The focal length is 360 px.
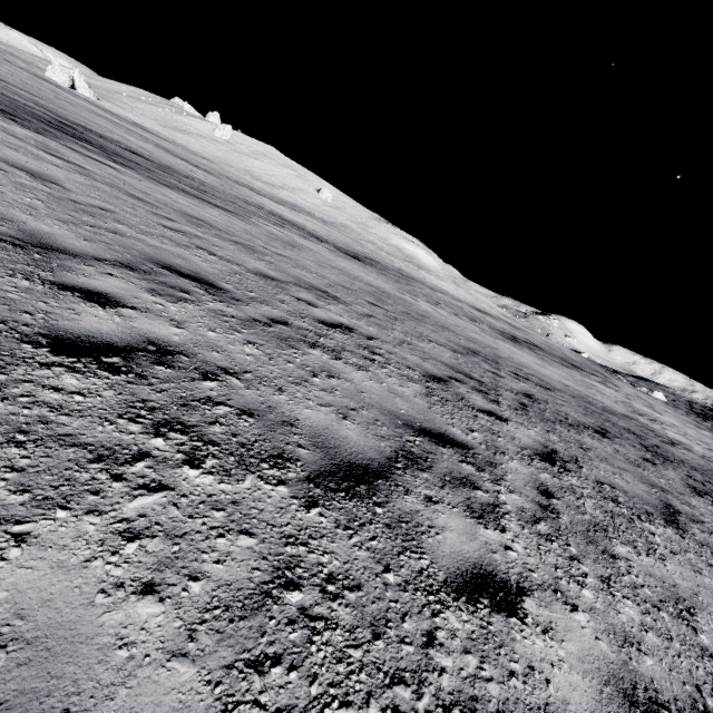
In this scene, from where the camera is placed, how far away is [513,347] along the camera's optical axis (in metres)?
20.9

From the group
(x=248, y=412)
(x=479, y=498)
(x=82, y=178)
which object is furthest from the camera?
(x=82, y=178)

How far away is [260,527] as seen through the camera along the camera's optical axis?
196 cm

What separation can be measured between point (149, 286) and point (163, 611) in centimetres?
375

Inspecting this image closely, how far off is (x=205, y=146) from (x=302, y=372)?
7578 centimetres

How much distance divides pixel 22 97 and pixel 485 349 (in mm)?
26485

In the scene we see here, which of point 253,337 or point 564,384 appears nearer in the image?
point 253,337

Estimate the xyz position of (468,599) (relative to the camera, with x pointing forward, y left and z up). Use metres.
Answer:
(2.18, -0.69, -1.49)

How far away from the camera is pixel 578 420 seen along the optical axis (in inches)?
371

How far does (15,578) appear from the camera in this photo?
4.22 feet

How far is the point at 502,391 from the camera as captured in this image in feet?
27.1

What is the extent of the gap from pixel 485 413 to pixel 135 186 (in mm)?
10998

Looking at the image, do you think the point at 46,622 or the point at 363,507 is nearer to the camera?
the point at 46,622

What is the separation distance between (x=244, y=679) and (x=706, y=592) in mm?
5036

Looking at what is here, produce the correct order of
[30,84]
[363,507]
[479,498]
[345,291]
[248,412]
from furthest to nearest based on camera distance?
[30,84]
[345,291]
[479,498]
[248,412]
[363,507]

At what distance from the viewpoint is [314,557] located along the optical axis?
195 centimetres

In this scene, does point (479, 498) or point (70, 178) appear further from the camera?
point (70, 178)

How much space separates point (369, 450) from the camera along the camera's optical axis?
3.21 m

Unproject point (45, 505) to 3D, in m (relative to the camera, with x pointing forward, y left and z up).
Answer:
(1.55, 1.36, -0.65)

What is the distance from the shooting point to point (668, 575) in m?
3.76

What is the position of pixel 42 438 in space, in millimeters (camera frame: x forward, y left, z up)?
(1832, 1612, -421)

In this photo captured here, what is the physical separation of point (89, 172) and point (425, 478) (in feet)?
35.5

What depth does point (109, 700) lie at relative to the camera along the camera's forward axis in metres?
1.13
